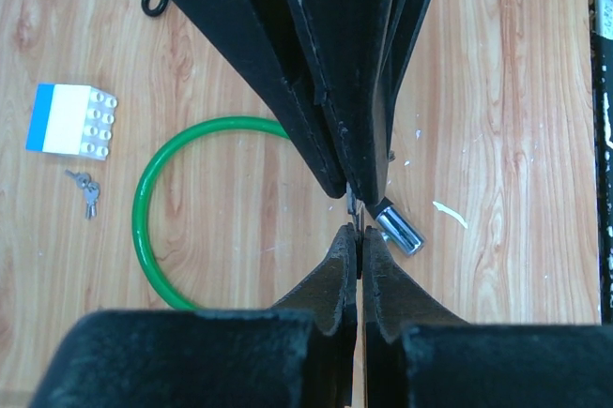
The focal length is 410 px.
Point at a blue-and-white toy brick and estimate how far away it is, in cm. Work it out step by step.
Pixel: (74, 107)
Edge pixels: (67, 154), (76, 85)
Size in the image = sqrt((76 - 67)^2 + (154 - 85)^2) = 70 px
Actual size: about 6.4 cm
Distance = focal length * actual size / size in the image = 410 * 6.4 / 70 = 37.5 cm
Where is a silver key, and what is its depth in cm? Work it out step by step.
Pixel: (93, 188)
Edge pixels: (91, 182), (91, 218)
Size in the image = 218 - 182 = 36 px
Actual size: about 3.4 cm
Distance = focal length * actual size / size in the image = 410 * 3.4 / 36 = 38.7 cm
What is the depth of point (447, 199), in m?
0.330
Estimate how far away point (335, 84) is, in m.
0.075
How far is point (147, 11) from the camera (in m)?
0.395
